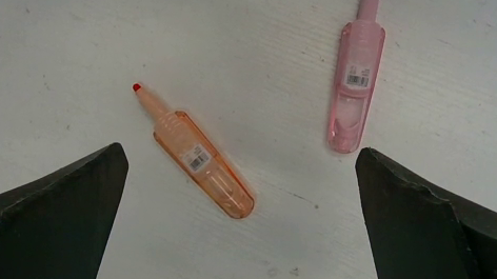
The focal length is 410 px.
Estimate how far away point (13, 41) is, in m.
0.30
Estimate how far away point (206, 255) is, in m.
0.29
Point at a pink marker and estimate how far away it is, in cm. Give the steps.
Pixel: (360, 47)
Edge pixels: (338, 59), (377, 67)
Span in pixels = √((377 − 338)² + (67 − 59)²) = 40 px
Real span ≈ 2.5 cm
Depth = focal length × real span / span in pixels = 410 × 2.5 / 40 = 25.6 cm
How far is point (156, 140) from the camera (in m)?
0.28
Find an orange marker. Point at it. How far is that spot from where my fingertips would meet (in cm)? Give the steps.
Where the fingertips would meet: pixel (239, 158), depth ≈ 14.9 cm
Orange marker: pixel (178, 135), depth ≈ 27.5 cm
Ahead = object depth − fingertip depth = 27.5 − 14.9 = 12.6 cm
Right of the fingertips ≈ -4.6 cm
Down from the fingertips ≈ -0.1 cm
Total distance = √(ahead² + right² + down²) = √(12.6² + (-4.6)² + (-0.1)²) = 13.4 cm
